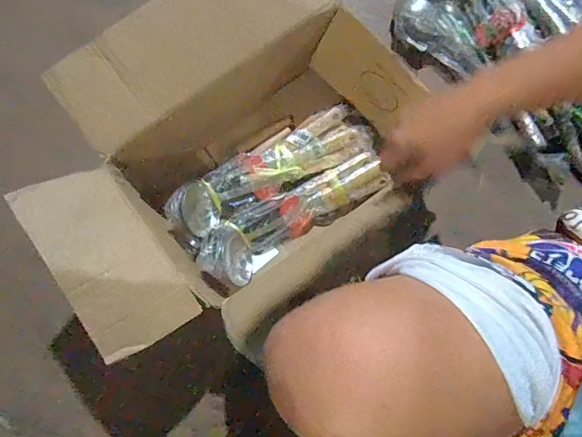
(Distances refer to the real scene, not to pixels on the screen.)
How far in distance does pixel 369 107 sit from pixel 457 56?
7.78 inches

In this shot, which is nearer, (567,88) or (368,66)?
(567,88)

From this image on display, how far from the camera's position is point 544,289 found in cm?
31.2

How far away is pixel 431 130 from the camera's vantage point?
0.431 meters

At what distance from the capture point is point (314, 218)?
714 millimetres

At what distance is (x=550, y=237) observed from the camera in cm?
39.4

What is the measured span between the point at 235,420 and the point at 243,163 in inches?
16.27

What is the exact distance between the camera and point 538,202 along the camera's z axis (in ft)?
2.474

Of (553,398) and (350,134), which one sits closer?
(553,398)

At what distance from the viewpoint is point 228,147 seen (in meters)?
0.784

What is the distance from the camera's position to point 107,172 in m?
0.603

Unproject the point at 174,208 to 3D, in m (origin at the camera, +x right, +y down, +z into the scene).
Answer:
(-0.183, -0.016, 0.673)

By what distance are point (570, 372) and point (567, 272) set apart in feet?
0.259

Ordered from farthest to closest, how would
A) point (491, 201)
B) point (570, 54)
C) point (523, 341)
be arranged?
point (491, 201), point (570, 54), point (523, 341)

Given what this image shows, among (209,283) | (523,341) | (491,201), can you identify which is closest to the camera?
(523,341)

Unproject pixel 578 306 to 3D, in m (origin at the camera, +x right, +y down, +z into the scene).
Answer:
(0.209, 0.064, 0.312)

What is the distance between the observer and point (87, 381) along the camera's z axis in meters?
0.681

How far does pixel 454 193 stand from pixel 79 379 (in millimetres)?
697

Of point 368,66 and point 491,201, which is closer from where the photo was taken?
point 368,66

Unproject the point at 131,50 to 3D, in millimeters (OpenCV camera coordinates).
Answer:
(-215, -227, 578)

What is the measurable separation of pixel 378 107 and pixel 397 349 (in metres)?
0.516

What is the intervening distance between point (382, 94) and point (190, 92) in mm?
304

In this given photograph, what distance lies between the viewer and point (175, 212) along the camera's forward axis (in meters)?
0.673
